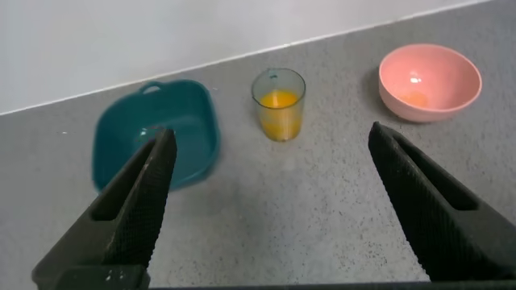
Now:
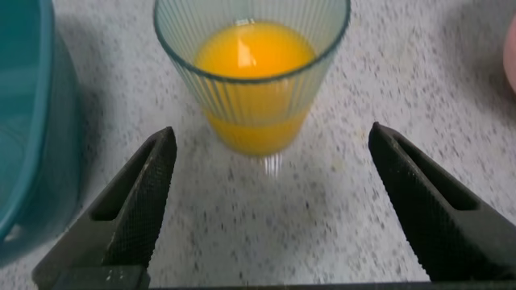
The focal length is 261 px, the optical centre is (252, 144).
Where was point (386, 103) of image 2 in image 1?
[337, 116]
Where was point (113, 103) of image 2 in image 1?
[219, 126]
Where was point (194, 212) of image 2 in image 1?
[260, 164]
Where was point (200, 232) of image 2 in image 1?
[263, 170]
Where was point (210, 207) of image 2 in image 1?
[266, 161]
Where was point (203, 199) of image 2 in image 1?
[263, 159]
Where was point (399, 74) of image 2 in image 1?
[342, 103]
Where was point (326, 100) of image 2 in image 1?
[311, 117]
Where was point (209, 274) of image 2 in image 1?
[268, 184]
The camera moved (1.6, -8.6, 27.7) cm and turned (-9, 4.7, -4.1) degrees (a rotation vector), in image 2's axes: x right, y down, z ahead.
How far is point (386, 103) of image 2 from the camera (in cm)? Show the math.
In image 1: (337, 116)
Lens distortion: small
With the camera's turn undone = (337, 116) rotated by (9, -4.7, 4.1) degrees = (319, 80)
Disparity in x = 319 - 386 = -67 px
Pixels from centre = 319 - 252 = 67 px
Depth = (focal length · move right - pixels from centre · move ahead) / disparity = (261 · 1.6 - 67 · 27.7) / (-67) = (417.6 - 1855.9) / (-67) = -1438.3 / (-67) = 21.5 cm
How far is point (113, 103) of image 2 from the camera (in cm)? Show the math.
In image 1: (219, 126)
Lens distortion: small
With the camera's turn undone = (219, 126) rotated by (9, -4.7, 4.1) degrees = (199, 80)
Disparity in x = 199 - 113 = 86 px
Pixels from centre = 199 - 252 = -53 px
Depth = (focal length · move right - pixels from centre · move ahead) / disparity = (261 · 1.6 - (-53) · 27.7) / 86 = (417.6 - (-1468.1)) / 86 = 1885.7 / 86 = 21.9 cm
